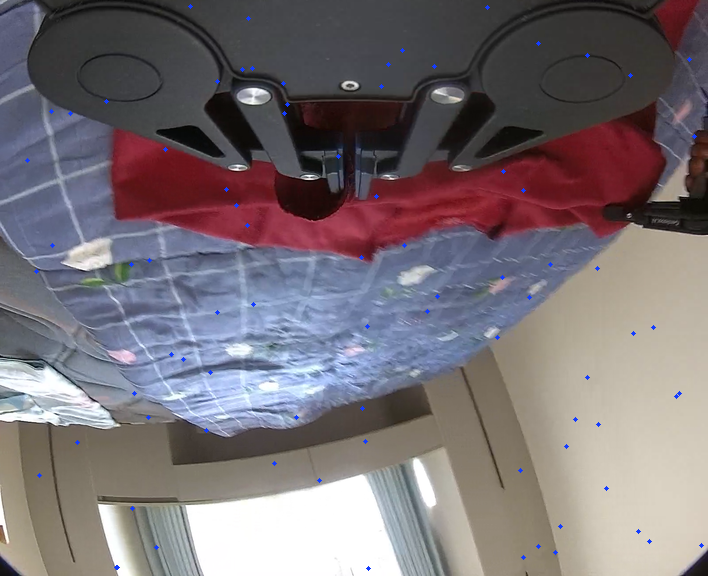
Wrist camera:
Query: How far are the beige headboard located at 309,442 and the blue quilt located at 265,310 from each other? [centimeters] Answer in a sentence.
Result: Measured point to point, the beige headboard located at 309,442 and the blue quilt located at 265,310 are 147.2 cm apart.
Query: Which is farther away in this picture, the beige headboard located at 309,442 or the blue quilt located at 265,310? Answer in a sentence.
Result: Of the beige headboard located at 309,442 and the blue quilt located at 265,310, the one farther from the camera is the beige headboard.
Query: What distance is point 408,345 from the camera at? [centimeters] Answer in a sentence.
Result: The depth of point 408,345 is 71.8 cm.
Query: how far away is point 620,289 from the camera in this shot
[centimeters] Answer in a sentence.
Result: The camera depth at point 620,289 is 109.7 cm.
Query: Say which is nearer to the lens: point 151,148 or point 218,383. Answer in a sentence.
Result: Of the two, point 151,148 and point 218,383, the one nearest the camera is point 151,148.
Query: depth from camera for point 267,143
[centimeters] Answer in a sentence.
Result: Point 267,143 is at a depth of 7.6 cm.
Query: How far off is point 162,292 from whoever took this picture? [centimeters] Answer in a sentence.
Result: Point 162,292 lies at roughly 28.5 cm from the camera.
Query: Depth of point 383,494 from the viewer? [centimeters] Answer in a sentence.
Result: From where the picture was taken, point 383,494 is about 172.3 cm away.
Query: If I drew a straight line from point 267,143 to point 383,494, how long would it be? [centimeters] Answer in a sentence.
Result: Between point 267,143 and point 383,494, the distance is 218.9 cm.
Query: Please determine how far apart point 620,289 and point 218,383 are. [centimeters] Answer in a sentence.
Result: Point 218,383 lies at a distance from point 620,289 of about 153.9 cm.
